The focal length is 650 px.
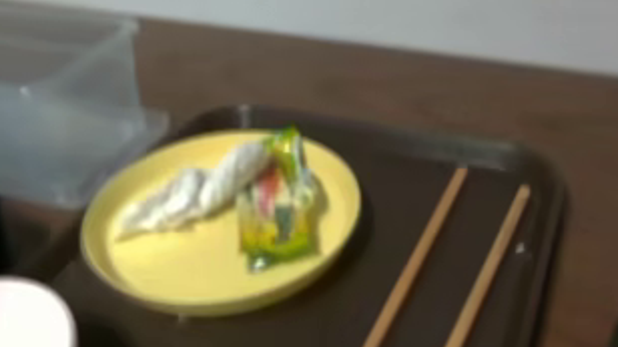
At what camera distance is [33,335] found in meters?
0.343

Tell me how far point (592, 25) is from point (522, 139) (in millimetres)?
145

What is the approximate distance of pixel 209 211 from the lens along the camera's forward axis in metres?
0.457

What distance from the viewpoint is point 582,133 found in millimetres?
518

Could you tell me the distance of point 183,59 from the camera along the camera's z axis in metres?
0.703

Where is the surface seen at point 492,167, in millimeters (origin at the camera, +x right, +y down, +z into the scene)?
(131, -5, 479)

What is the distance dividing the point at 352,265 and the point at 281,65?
313 millimetres

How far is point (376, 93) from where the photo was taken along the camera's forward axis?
59.9 centimetres

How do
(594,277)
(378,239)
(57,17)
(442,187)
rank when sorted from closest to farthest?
1. (594,277)
2. (378,239)
3. (442,187)
4. (57,17)

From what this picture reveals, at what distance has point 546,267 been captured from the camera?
38.8 centimetres

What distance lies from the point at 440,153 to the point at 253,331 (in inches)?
8.25

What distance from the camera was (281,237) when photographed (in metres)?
0.422

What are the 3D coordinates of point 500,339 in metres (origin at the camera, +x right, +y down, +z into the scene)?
(0.100, 0.087, 0.352)

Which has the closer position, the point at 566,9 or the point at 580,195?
the point at 580,195

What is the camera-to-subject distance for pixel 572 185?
46.2 cm

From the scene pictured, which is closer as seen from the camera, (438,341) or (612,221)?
(438,341)

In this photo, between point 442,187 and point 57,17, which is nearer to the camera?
point 442,187

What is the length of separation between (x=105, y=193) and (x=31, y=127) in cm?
7.4

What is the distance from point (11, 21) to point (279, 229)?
0.344m

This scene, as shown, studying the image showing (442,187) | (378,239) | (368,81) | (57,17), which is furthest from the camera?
(368,81)

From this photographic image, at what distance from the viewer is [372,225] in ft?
1.436

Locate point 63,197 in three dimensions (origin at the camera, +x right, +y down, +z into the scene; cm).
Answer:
(-18.8, 1.8, 48.7)

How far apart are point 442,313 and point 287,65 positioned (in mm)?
363
